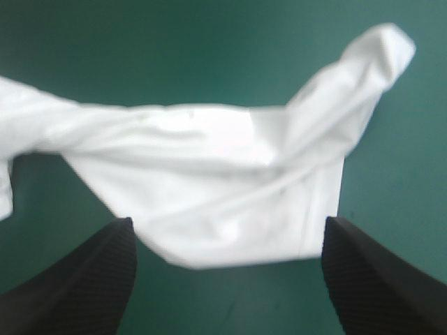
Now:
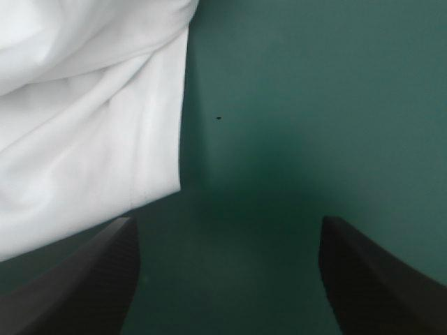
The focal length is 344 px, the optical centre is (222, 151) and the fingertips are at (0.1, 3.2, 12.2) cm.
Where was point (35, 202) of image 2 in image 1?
[226, 238]
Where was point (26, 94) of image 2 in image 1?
[229, 174]
